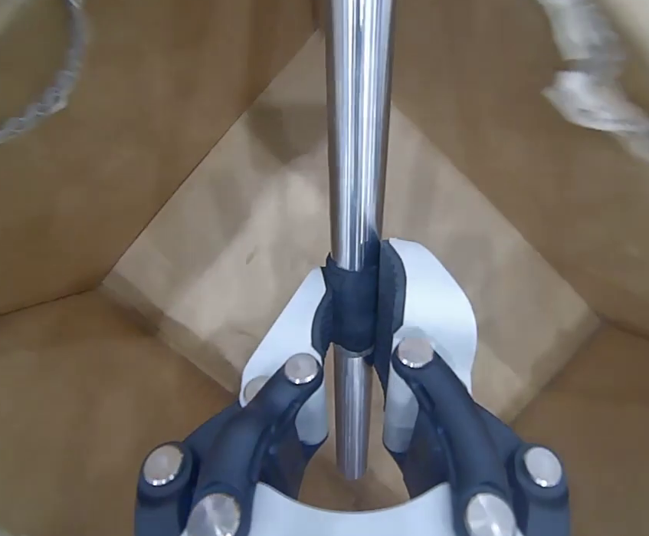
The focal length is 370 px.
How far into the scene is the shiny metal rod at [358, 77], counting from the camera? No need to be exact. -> 9 centimetres
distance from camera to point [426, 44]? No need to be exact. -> 16 centimetres
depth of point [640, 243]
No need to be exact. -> 14 centimetres
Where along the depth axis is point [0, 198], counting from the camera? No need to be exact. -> 13 centimetres
